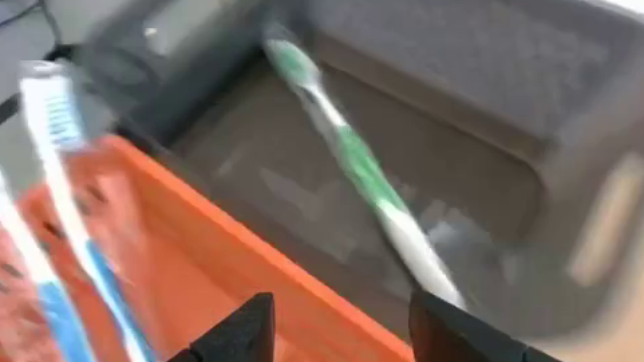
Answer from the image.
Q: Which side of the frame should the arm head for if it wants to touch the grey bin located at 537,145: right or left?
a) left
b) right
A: b
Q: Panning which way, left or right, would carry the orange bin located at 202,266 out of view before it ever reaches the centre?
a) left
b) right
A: b
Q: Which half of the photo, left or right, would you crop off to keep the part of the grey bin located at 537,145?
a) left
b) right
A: a
